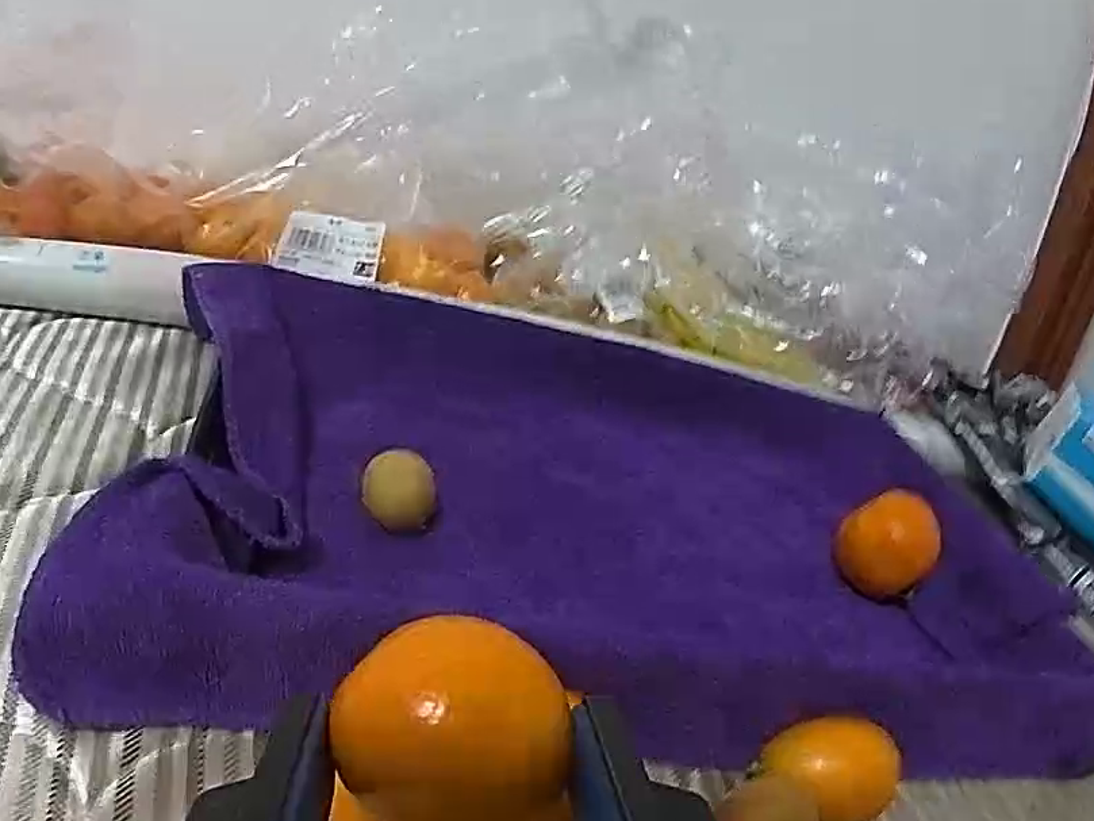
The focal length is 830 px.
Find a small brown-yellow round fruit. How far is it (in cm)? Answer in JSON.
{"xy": [398, 491], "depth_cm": 25.6}
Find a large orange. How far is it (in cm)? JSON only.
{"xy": [450, 724], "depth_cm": 10.9}
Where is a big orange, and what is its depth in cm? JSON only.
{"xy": [886, 547], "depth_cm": 28.9}
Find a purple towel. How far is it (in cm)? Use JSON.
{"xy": [638, 510], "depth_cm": 31.5}
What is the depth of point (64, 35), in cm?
29.9
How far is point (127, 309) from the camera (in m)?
0.345
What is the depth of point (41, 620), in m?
0.172
